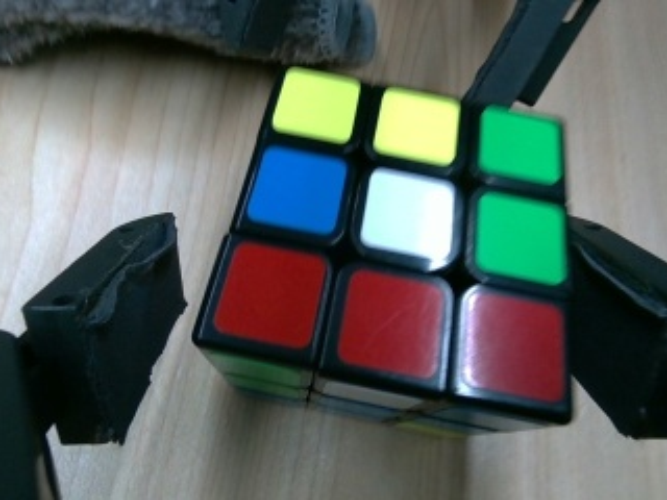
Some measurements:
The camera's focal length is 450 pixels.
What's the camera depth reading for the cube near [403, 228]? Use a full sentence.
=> The picture puts the cube near [403, 228] at a depth of 0.070 m.
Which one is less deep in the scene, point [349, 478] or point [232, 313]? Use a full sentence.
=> The nearer to the camera, of point [349, 478] and point [232, 313], is point [232, 313].
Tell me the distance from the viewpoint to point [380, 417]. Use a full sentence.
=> Point [380, 417] is at a depth of 0.102 m.
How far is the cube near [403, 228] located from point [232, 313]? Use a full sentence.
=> Between the cube near [403, 228] and point [232, 313], the distance is 0.028 m.
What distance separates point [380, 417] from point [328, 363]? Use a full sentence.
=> In the real scene, point [380, 417] and point [328, 363] are separated by 0.048 m, point to point.
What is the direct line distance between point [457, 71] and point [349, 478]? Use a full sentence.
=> A straight line from point [457, 71] to point [349, 478] would be 0.141 m long.
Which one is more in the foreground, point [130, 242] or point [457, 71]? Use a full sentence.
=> Of point [130, 242] and point [457, 71], nearest the camera position is point [130, 242].
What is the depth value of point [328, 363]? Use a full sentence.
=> Point [328, 363] lies at roughly 0.061 m from the camera.
